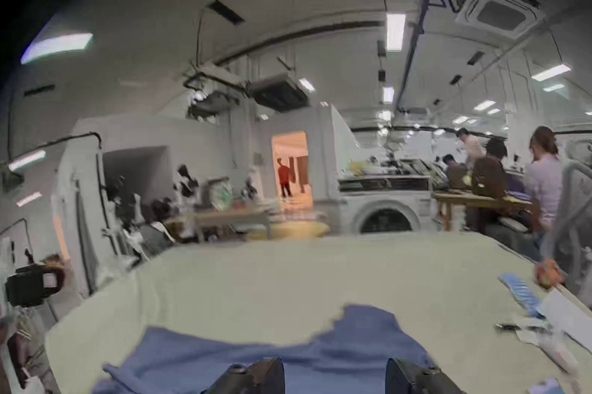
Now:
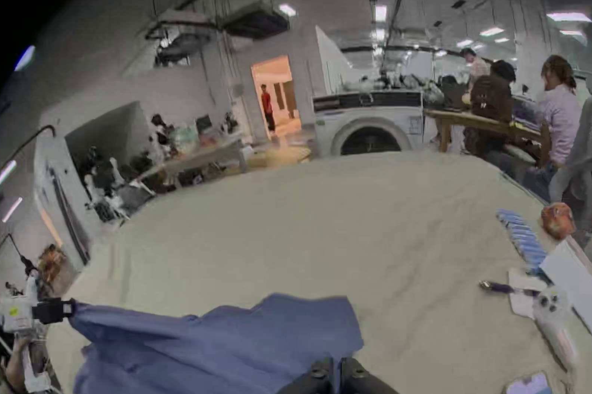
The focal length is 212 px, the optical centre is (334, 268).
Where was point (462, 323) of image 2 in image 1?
[484, 351]
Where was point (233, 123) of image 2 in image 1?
[252, 190]
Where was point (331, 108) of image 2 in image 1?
[354, 190]
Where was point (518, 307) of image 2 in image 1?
[523, 338]
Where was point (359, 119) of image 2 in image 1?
[377, 201]
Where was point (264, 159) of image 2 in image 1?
[282, 230]
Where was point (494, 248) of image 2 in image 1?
[499, 302]
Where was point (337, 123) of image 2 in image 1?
[358, 203]
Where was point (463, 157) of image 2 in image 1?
[466, 234]
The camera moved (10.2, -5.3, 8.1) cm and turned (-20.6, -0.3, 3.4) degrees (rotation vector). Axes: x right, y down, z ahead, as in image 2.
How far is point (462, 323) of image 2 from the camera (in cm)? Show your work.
In image 1: (484, 351)
Lens distortion: too large to triangulate
Depth ≈ 24.0 cm
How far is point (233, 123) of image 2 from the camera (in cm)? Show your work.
In image 1: (252, 190)
Lens distortion: too large to triangulate
Depth ≈ 280.8 cm
